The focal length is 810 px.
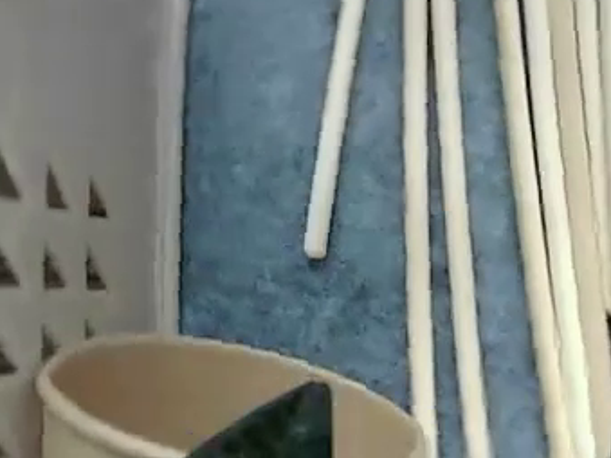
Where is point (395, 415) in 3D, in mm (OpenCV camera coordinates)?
(20, 43, 183)

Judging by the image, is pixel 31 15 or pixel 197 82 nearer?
pixel 31 15

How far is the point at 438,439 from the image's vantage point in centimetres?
19.0

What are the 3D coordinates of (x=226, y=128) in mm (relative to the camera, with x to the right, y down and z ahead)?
(-20, -26, 215)

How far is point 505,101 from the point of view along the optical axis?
19.0cm

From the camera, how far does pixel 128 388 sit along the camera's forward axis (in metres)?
0.186

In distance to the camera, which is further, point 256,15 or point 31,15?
point 256,15

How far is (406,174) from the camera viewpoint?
197 mm

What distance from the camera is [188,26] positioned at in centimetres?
22.1

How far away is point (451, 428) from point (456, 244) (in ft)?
0.144

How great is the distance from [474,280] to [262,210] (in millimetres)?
57

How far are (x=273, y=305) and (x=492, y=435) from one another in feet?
0.207

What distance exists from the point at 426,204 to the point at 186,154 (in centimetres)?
6.6

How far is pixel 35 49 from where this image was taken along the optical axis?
0.567 ft

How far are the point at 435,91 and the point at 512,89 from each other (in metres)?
0.020

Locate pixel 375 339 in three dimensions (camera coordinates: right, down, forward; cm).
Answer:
(1.7, 2.7, 19.8)

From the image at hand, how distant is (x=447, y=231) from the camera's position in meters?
0.193

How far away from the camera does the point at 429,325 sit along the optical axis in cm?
19.2

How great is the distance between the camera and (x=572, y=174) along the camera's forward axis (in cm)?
18.0

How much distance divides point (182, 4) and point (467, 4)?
2.93 inches
